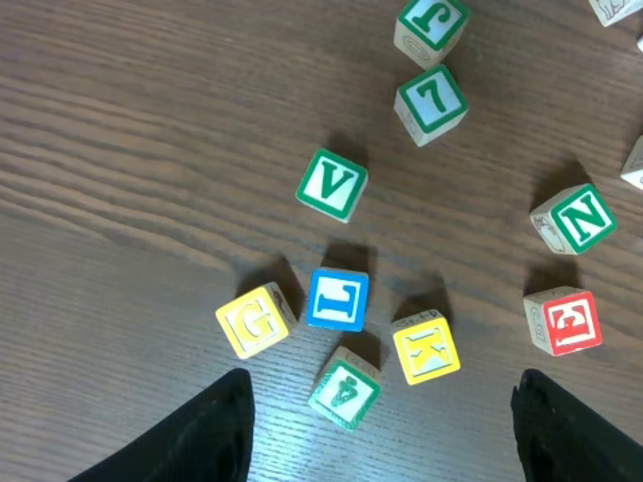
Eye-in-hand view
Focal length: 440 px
Question: Counting pixel columns from the left edge, does the green-faced cube @ 572,220 sit in a lower-numbered column than the block @ 433,109?
Answer: no

Question: Is it false or true that the yellow-faced cube @ 257,319 lies on the side of the green-faced cube @ 572,220 opposite the right?
Answer: true

Question: To slide the block @ 433,109 toward the yellow-faced cube @ 257,319, which way should I push it, right or left, from the camera's view?
Answer: left

Question: If the picture were mirrored top-to-bottom, would the block @ 433,109 then sit nearer the top edge than the green-faced cube @ 572,220?
Answer: no

